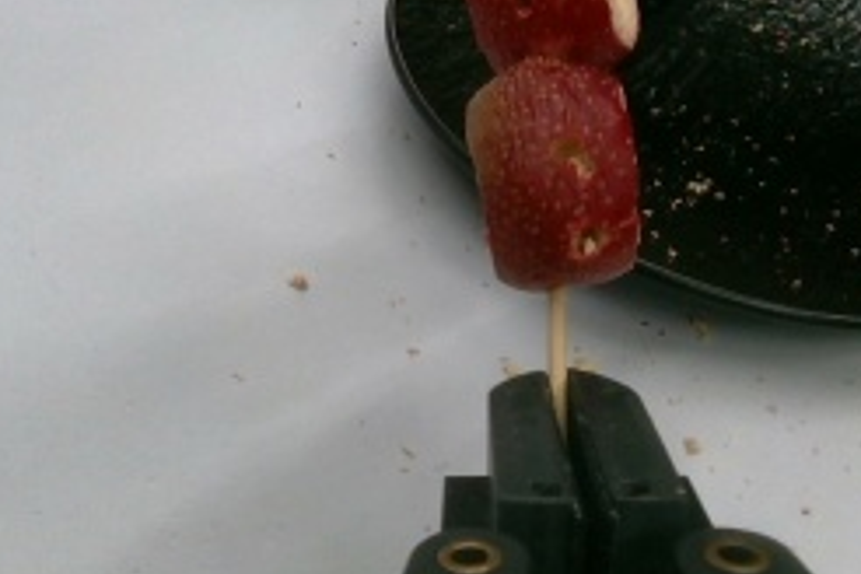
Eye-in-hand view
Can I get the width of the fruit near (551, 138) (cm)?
About 1.9 cm.

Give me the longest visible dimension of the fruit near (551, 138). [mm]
About 28 mm.

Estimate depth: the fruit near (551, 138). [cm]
About 8.6 cm.

